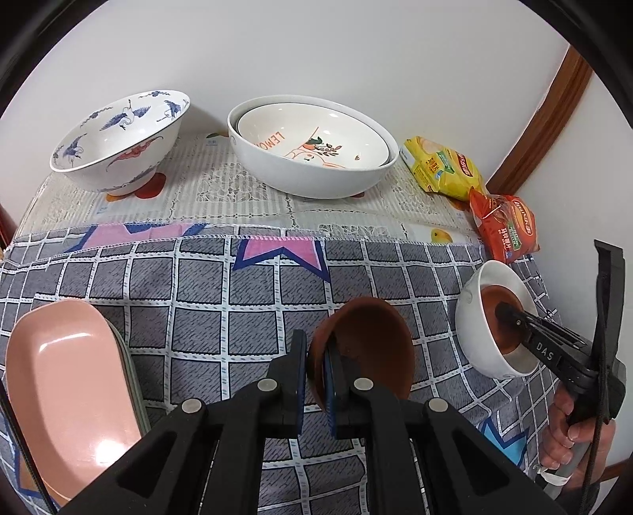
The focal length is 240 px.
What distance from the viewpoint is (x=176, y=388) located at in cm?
13.5

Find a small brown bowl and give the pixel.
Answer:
(368, 344)

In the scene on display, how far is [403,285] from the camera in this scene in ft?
0.730

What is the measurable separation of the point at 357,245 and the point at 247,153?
0.133 metres

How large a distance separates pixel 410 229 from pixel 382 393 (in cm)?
22.6

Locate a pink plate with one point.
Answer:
(59,376)

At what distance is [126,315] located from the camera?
14.8 cm

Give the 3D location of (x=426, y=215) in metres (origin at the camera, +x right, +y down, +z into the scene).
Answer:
(0.155, -0.081, 0.299)

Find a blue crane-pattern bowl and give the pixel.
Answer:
[119,139]

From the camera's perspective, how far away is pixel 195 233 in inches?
7.44

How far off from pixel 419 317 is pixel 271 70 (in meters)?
0.354

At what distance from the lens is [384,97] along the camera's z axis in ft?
0.983

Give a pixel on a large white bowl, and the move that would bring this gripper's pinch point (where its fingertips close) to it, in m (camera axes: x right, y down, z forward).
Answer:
(316, 173), offset (0.004, -0.120, 0.062)

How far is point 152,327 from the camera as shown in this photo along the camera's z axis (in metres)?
0.150

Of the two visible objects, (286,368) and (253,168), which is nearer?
(286,368)

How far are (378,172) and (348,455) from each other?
0.233 m

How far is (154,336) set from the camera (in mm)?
148

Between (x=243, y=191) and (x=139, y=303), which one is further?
(x=243, y=191)

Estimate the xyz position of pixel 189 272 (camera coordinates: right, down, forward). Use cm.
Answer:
(-9.6, -0.3, 17.3)

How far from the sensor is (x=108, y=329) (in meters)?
0.106
